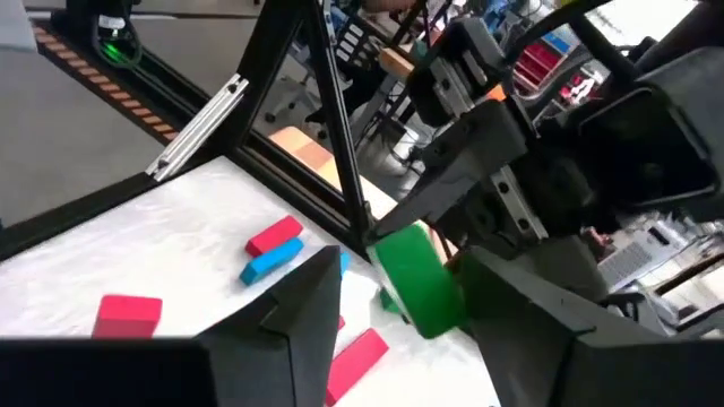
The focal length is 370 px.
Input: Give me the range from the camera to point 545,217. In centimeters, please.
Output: I'd estimate 17.3 centimeters.
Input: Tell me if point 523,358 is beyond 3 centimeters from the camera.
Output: yes
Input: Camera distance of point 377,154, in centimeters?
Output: That's 243.2 centimeters.
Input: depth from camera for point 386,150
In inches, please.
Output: 100.8 inches.
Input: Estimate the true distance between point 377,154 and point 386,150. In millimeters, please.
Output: Looks like 152 millimeters.
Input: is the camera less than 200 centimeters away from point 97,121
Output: yes
